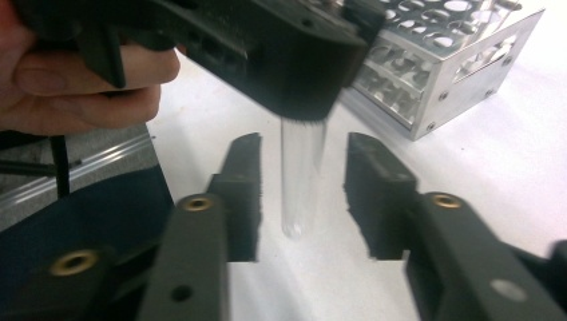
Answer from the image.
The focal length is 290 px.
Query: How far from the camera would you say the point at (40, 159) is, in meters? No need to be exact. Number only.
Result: 1.30
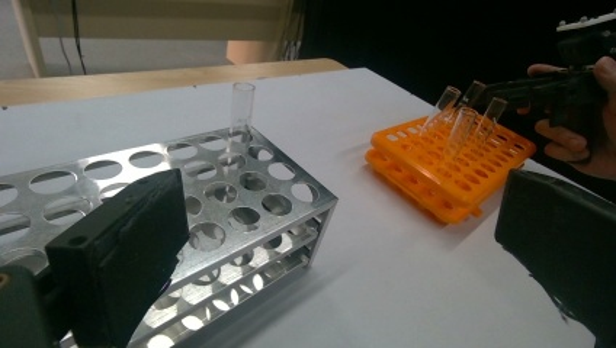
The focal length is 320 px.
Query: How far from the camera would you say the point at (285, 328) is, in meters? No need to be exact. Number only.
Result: 0.21
